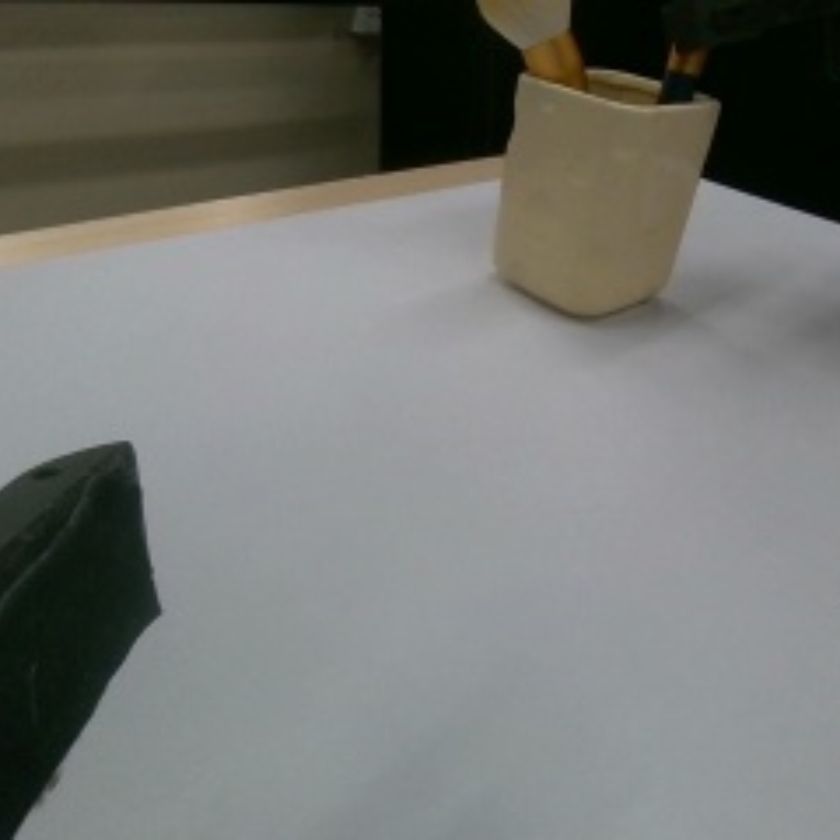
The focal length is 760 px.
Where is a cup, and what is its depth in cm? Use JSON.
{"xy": [603, 155], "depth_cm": 35.0}
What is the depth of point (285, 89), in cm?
167.6
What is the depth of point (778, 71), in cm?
83.3
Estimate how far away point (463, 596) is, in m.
0.232
